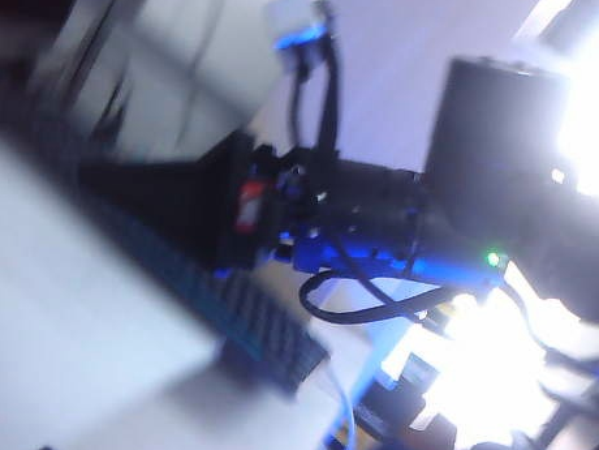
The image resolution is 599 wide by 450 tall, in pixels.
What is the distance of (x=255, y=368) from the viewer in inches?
21.49

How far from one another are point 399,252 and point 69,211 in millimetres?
397

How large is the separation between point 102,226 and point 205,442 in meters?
0.223

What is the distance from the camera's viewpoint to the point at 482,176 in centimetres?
26.9

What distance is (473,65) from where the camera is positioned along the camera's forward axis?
0.875 ft

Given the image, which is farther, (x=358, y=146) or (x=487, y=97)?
(x=358, y=146)

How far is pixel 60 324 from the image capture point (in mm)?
458

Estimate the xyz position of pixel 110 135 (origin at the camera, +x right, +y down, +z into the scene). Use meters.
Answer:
(-0.222, -0.106, 0.715)

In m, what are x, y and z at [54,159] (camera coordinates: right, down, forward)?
(-0.237, -0.064, 0.595)

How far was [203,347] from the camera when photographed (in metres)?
0.534

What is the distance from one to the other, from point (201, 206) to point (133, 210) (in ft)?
0.106

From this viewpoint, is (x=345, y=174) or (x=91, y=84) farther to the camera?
(x=91, y=84)

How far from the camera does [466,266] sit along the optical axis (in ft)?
0.927

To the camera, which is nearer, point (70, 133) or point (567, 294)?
point (567, 294)

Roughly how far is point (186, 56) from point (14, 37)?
19.7cm

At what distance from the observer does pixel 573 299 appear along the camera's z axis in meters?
0.276

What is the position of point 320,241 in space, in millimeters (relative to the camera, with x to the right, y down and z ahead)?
(10, 8, 284)

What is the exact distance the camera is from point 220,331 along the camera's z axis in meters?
0.554

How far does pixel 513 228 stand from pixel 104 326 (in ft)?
1.114

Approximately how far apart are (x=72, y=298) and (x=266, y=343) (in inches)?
6.85

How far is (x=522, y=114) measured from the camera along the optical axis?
255 mm
